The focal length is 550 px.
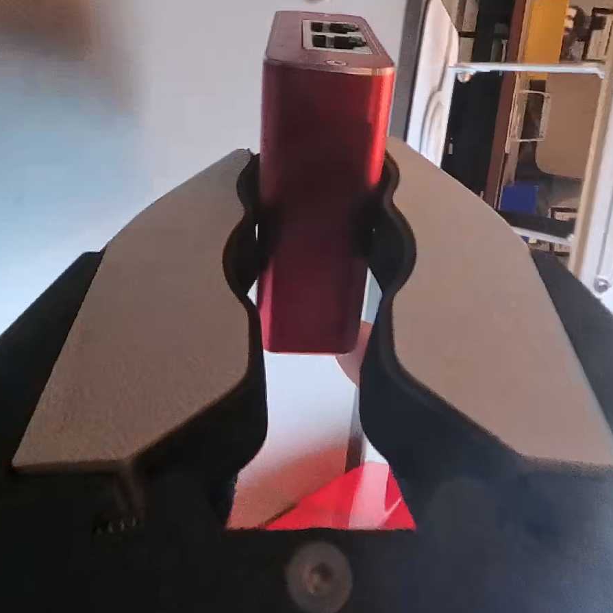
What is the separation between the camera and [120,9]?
0.430ft

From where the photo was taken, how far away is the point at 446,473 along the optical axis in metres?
0.073

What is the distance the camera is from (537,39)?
1.514 m

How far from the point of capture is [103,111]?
13.7 centimetres

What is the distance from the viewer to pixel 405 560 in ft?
0.186
